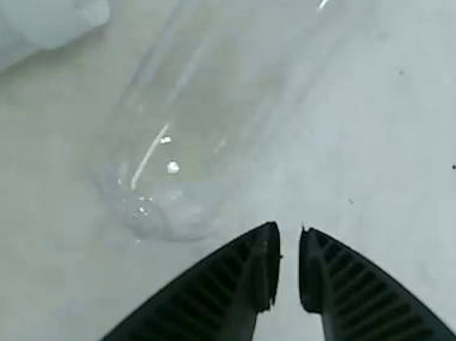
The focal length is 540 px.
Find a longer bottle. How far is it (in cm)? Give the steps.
Pixel: (188, 125)
Edge pixels: (173, 14), (292, 89)
Span in pixels = sqrt((292 - 173)^2 + (89 - 14)^2) = 141 px
Physical span ≈ 3.9 cm
Distance = focal length * physical span / span in pixels = 540 * 3.9 / 141 = 14.9 cm
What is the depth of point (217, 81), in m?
0.158
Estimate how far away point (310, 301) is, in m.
0.123
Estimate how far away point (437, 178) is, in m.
0.170
